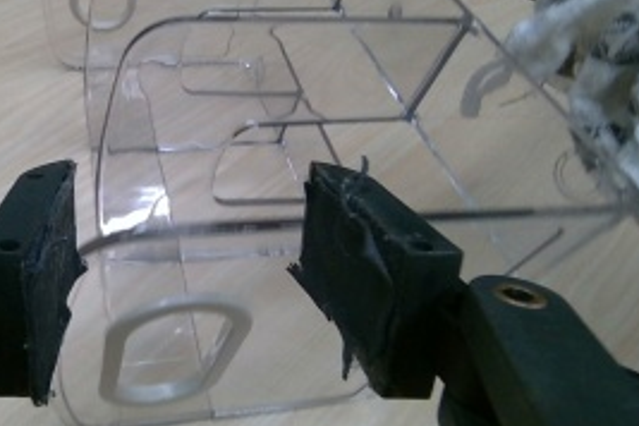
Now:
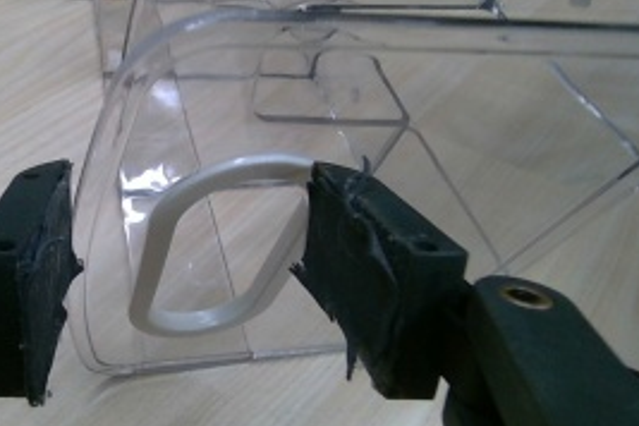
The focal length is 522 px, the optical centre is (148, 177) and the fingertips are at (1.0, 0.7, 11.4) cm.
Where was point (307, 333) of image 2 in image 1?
[262, 395]
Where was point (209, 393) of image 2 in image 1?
out of view
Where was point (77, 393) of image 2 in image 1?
out of view
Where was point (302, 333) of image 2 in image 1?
[258, 395]
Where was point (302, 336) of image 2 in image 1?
[258, 397]
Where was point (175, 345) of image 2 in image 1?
[144, 410]
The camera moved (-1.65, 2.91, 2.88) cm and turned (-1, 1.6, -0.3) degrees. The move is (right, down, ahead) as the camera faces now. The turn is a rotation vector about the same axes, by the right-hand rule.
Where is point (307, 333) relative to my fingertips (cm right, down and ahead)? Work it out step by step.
In image 1: (262, 395)
Lens distortion: small
Without the rotation = (262, 395) rotated by (1, -1.6, 0.3) degrees = (245, 384)
Shift in x = 245 - 307 = -62 px
Pixels from centre = 245 - 148 = 97 px
Depth = (focal length · move right - pixels from centre · move ahead) / shift = (522 · (-1.65) - 97 · 2.88) / (-62) = (-861.3 - 279.36) / (-62) = -1140.66 / (-62) = 18.4 cm
Right of the camera = (x - centre x) · depth / focal length = (307 - 148) · 18.4 / 522 = 5.6 cm
Down from the camera = (y - centre y) · depth / focal length = (333 - 177) · 18.4 / 522 = 5.5 cm
From the fingertips = (right, down, depth) - fingertips = (5.6, 5.5, 18.4) - (1.0, 0.7, 11.4) = (4.6, 4.8, 7.0) cm
If I closed now, would that point be between the fingertips? no
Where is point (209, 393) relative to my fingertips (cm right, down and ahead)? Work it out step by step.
In image 1: out of view, so can't triangulate
Depth ≈ 18.3 cm
Right of the camera = (x - centre x) · depth / focal length = (209 - 148) · 18.3 / 522 = 2.1 cm
Down from the camera = (y - centre y) · depth / focal length = (393 - 177) · 18.3 / 522 = 7.6 cm
From the fingertips = (right, down, depth) - fingertips = (2.1, 7.6, 18.3) - (1.0, 0.7, 11.4) = (1.1, 6.9, 6.9) cm
If I closed now, would that point be between the fingertips? no
